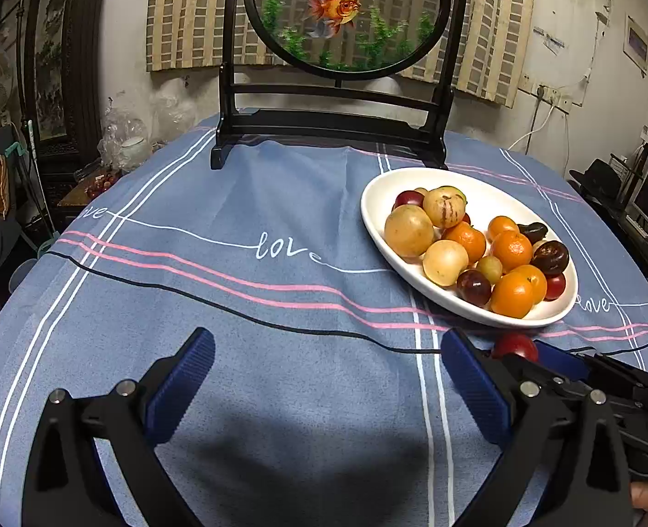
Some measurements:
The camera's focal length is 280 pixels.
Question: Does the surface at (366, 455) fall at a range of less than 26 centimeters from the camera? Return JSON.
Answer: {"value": true}

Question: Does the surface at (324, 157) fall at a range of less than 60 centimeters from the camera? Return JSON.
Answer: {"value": true}

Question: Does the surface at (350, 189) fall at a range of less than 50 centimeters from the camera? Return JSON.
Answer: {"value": true}

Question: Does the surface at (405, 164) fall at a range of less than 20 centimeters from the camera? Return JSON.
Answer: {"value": false}

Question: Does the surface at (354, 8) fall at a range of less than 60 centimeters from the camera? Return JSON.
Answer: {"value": true}

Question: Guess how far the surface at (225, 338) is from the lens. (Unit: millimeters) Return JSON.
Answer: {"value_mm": 178}

